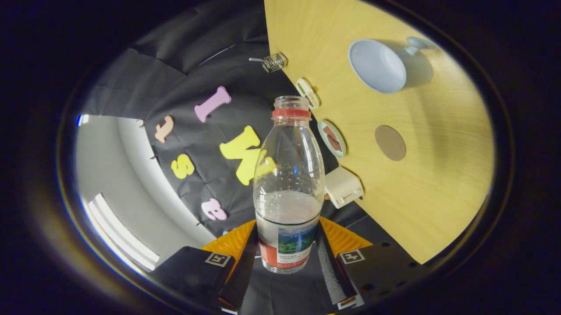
What's the camera's distance to the point at (380,232) (centimeters)? 71.4
What distance separates the round brown coaster located at (390,142) from the camera (centimeters)? 27.5
From where this photo was taken, how far away is the point at (313,181) (centimeters)? 9.8
Need the closer of the point at (230,209) and the point at (243,103) to the camera. point at (243,103)
Can you tell me whether the point at (324,101) or the point at (182,166) is closer to the camera? point at (324,101)
For this image, determine the depth of the point at (232,147). (Unit: centimeters) 90.7
What's the distance between the point at (380,232) and the round brown coaster located at (390,142) (centimeters)? 84.9
